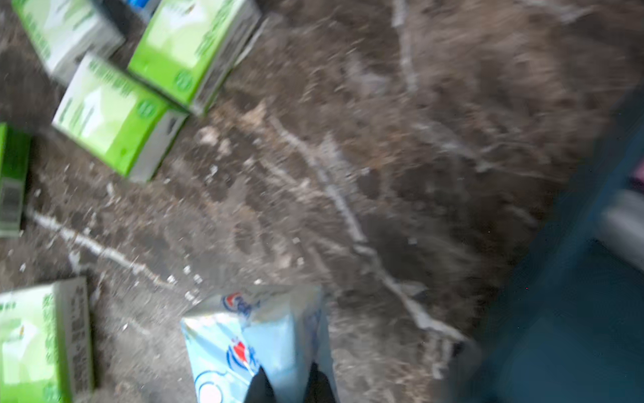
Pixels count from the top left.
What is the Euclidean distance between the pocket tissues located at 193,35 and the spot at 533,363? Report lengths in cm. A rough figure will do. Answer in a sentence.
Measured point to point, the pocket tissues located at 193,35 and the spot at 533,363 are 25 cm apart.
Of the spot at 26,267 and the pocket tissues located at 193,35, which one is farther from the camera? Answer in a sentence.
Of the pocket tissues located at 193,35 and the spot at 26,267, the camera is farther from the spot at 26,267.
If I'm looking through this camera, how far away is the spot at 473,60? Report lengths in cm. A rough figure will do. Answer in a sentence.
The photo places the spot at 473,60 at a depth of 20 cm.
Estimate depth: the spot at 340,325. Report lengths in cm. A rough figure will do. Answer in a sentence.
The camera is separated from the spot at 340,325 by 20 cm.
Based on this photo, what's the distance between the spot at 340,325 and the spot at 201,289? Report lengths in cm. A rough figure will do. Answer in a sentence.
Taking depth into account, the spot at 340,325 and the spot at 201,289 are 9 cm apart.
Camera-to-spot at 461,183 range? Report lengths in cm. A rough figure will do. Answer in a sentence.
From where the picture was taken, the spot at 461,183 is about 20 cm away.
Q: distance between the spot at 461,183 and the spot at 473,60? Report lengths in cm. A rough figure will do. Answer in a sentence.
Going straight from the spot at 461,183 to the spot at 473,60 covers 7 cm.
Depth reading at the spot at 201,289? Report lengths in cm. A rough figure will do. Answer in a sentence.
Seen from the camera, the spot at 201,289 lies at a depth of 22 cm.
